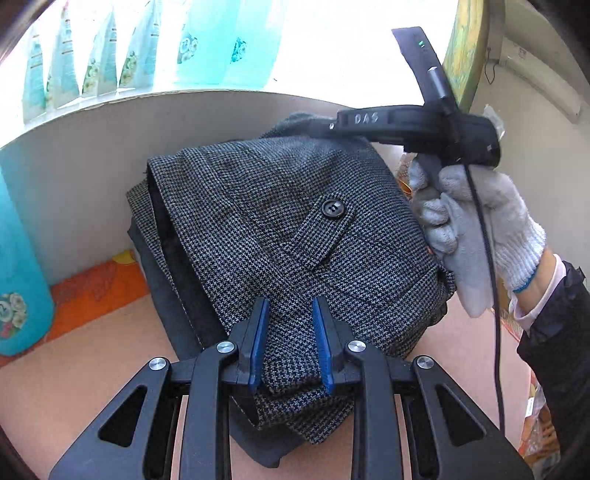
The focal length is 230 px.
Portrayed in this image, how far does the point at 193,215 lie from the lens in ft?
0.462

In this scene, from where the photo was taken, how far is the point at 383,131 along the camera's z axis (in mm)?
141

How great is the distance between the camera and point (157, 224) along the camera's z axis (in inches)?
5.70

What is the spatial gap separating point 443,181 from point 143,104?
0.898ft

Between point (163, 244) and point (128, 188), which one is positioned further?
point (128, 188)

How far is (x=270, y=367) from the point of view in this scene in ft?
0.307

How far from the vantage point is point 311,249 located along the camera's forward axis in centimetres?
14.3

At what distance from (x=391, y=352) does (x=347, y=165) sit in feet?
0.498

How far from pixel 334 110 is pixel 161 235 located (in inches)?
14.12

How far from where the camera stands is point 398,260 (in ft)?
0.450

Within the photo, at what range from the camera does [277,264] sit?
0.135 m

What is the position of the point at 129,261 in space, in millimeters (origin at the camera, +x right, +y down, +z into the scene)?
(-193, 19, 220)

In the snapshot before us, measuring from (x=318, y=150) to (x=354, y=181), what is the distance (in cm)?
5.0

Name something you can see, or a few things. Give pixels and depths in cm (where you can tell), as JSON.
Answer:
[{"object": "grey houndstooth pants", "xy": [280, 236], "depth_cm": 14.8}, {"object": "orange mat", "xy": [92, 288]}]

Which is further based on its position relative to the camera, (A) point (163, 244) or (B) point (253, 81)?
(B) point (253, 81)

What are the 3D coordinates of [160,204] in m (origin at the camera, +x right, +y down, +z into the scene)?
(-0.099, -0.031, 0.149)

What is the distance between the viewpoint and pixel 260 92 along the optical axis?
9.61 inches

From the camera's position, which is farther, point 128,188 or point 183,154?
point 128,188
